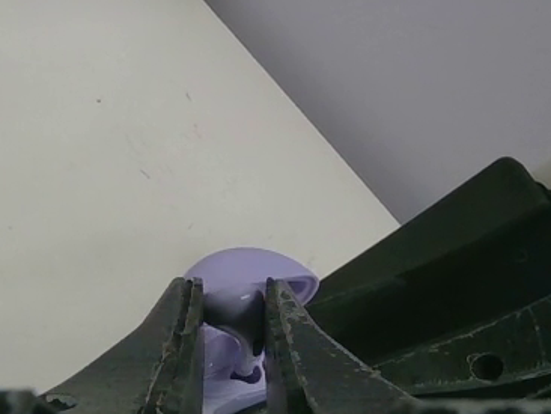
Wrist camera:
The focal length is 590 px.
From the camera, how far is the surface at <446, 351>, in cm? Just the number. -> 18.1
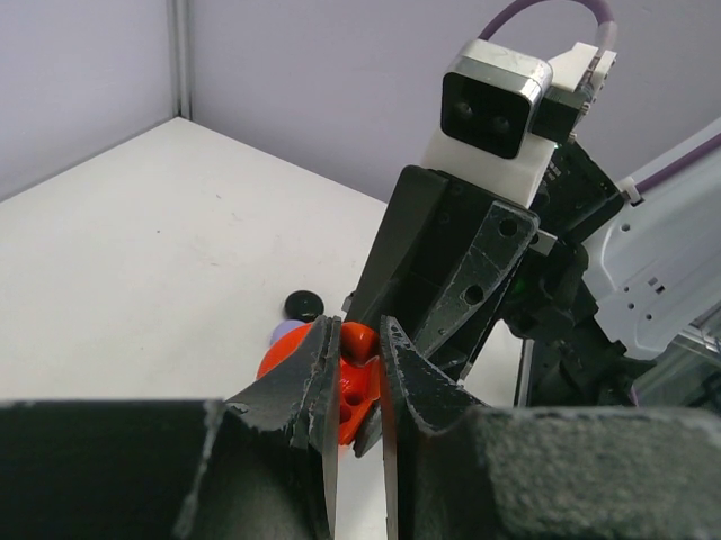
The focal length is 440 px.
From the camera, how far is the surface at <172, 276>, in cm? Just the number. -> 54.8
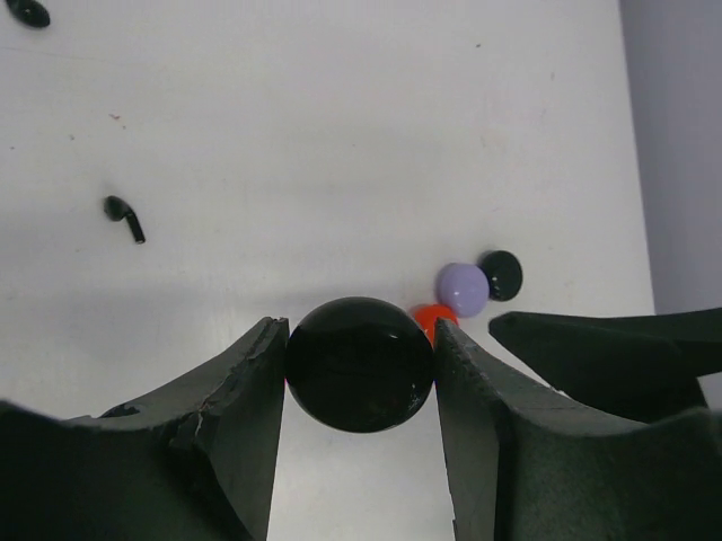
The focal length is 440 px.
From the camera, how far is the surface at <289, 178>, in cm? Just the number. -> 32.6
